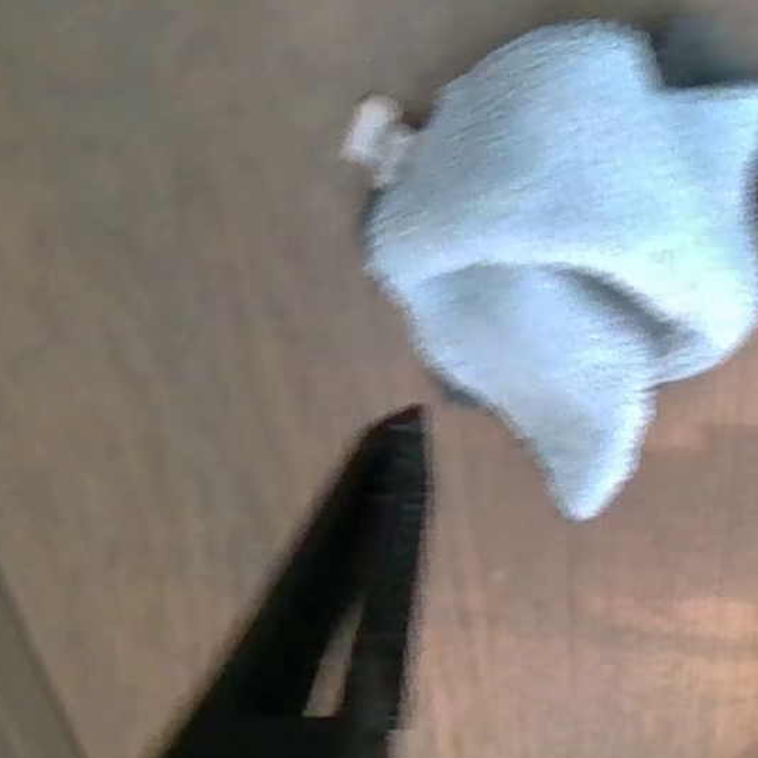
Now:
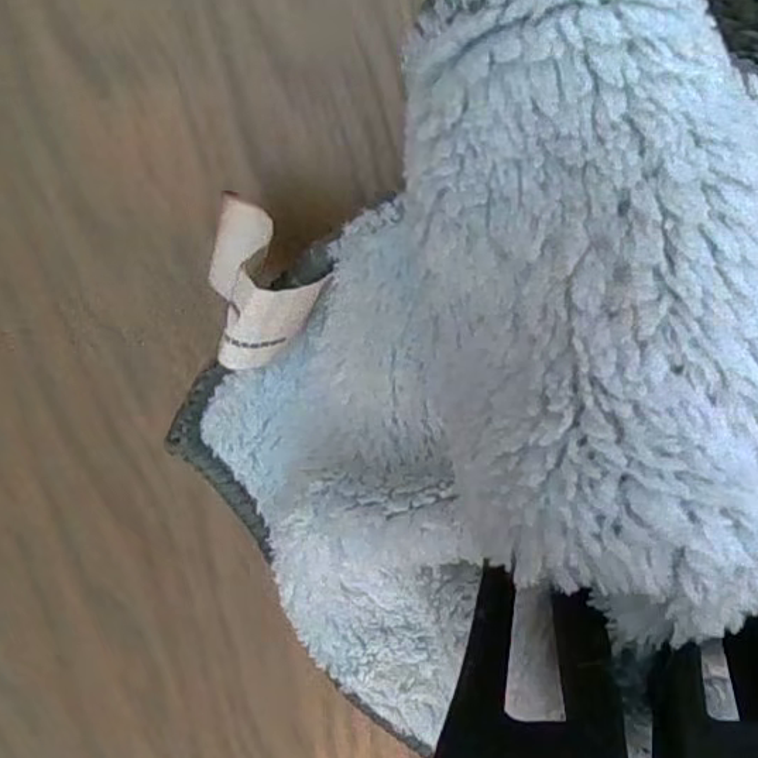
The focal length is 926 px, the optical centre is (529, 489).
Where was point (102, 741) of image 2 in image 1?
[271, 409]
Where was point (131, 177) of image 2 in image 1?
[325, 41]
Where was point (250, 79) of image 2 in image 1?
out of view
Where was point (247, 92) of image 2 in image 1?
out of view
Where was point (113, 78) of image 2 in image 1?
out of view
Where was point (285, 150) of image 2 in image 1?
[416, 29]
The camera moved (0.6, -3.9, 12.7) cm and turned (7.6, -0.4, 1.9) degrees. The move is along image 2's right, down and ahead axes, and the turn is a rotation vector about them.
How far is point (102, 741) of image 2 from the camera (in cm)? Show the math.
In image 1: (271, 409)
Lens distortion: small
Without the rotation = (271, 409) rotated by (-7.6, 0.4, -1.9) degrees = (278, 541)
Shift in y = 541 − 741 = -200 px
Pixels from centre = 541 − 489 = 52 px
Depth = (focal length × move down − pixels from centre × move ahead) ÷ shift = (926 × (-3.9) − 52 × 12.7) ÷ (-200) = (-3611.4 − 660.4) ÷ (-200) = -4271.8 ÷ (-200) = 21.4 cm
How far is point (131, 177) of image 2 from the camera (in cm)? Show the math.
In image 1: (325, 41)
Lens distortion: small
Without the rotation = (325, 41) rotated by (-7.6, 0.4, -1.9) degrees = (330, 191)
Shift in x = 330 − 131 = 199 px
Pixels from centre = 330 − 529 = -199 px
Depth = (focal length × move right − pixels from centre × move ahead) ÷ shift = (926 × 0.6 − (-199) × 12.7) ÷ 199 = (555.6 − (-2527.3)) ÷ 199 = 3082.9 ÷ 199 = 15.5 cm
